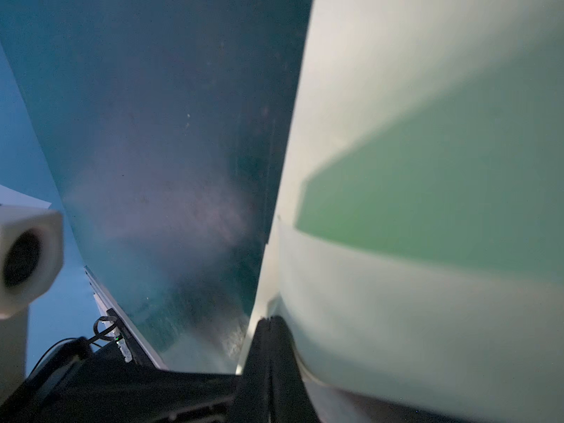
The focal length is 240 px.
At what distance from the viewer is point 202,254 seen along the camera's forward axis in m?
0.123

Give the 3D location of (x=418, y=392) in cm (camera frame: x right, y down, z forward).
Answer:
(3.5, 4.4, 6.7)

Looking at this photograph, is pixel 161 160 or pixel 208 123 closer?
pixel 208 123

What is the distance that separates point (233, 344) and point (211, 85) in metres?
0.122

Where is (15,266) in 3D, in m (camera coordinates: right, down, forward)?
(-0.090, 0.017, 0.075)

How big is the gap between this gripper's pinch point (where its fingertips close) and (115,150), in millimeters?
153

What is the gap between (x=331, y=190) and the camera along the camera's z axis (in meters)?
0.062

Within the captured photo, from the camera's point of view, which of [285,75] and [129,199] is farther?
[129,199]

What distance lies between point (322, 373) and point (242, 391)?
38mm

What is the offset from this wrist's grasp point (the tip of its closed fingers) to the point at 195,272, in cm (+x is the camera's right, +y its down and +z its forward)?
(-4.2, -1.2, 3.9)

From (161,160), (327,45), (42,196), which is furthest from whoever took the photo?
(42,196)

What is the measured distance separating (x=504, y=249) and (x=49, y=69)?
1.143 feet

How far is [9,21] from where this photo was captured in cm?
27.9

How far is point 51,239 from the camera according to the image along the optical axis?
0.275 ft

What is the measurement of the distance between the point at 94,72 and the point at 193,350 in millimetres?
195

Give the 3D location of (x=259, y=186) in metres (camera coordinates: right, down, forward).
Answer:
(-0.008, -0.008, 0.080)

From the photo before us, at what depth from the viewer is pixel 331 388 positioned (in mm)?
90

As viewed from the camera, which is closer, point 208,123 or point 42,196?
point 208,123

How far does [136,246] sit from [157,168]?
104 millimetres

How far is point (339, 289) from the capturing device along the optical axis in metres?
0.071

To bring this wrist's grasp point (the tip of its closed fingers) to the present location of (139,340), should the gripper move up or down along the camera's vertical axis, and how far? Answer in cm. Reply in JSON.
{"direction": "down", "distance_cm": 12.3}

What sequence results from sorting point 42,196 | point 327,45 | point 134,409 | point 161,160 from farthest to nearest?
point 42,196 → point 161,160 → point 134,409 → point 327,45

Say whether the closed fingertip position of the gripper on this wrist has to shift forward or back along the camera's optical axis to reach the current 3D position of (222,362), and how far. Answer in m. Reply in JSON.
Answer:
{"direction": "forward", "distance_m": 0.055}

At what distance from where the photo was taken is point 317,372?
0.092 m

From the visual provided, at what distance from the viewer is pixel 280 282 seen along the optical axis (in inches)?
3.45

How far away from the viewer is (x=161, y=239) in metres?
0.155

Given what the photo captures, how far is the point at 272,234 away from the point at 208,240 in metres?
0.047
